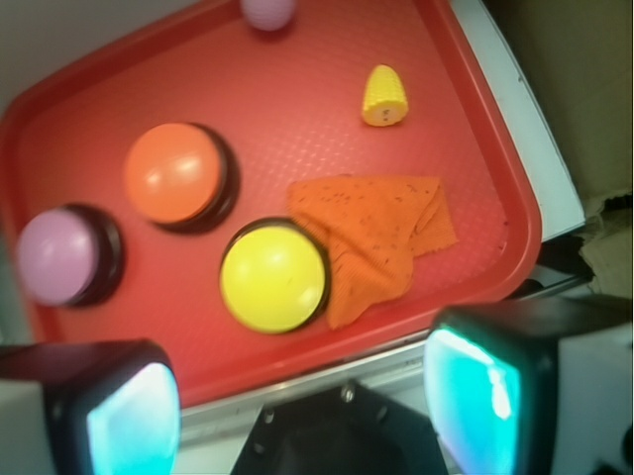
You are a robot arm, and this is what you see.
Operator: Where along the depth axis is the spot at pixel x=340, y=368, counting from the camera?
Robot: 24.2 centimeters
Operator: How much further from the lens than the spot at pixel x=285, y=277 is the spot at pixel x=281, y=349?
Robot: 3.4 centimeters
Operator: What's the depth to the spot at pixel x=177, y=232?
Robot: 26.1 centimeters
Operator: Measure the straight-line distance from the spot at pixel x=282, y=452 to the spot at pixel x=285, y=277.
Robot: 12.3 centimeters
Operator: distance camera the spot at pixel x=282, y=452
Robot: 22.0 centimeters
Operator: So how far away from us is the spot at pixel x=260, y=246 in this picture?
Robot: 21.8 centimeters
